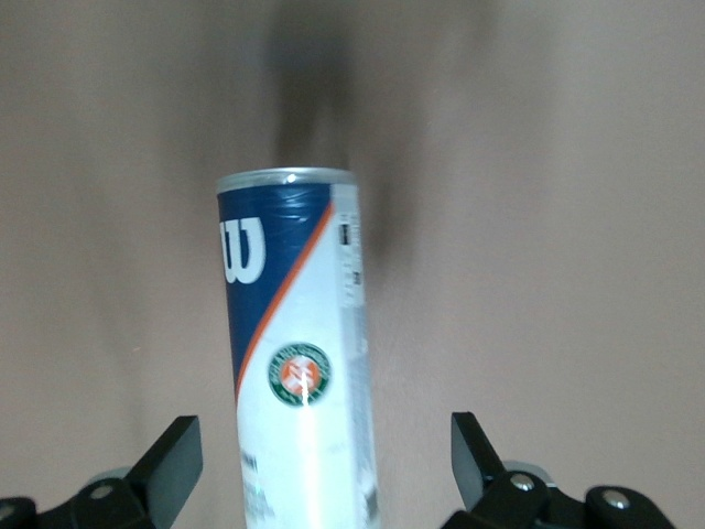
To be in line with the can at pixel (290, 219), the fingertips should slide 1.3 cm left.
